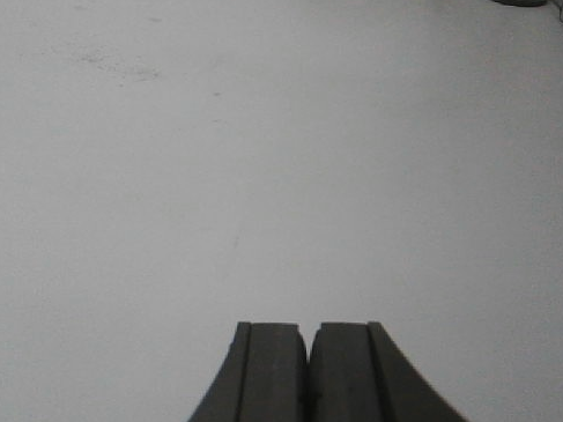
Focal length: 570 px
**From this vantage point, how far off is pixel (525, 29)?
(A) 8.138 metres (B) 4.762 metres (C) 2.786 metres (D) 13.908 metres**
(C) 2.786 metres

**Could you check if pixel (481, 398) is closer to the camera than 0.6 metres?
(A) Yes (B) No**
(B) No

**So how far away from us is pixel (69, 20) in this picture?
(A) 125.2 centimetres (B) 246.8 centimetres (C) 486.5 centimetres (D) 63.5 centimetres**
(B) 246.8 centimetres

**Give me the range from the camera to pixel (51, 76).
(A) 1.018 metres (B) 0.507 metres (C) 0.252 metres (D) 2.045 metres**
(D) 2.045 metres

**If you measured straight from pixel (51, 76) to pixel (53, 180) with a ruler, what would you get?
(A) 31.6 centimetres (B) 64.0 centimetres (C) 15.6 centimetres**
(B) 64.0 centimetres

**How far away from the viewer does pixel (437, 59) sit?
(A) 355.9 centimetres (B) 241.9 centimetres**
(B) 241.9 centimetres

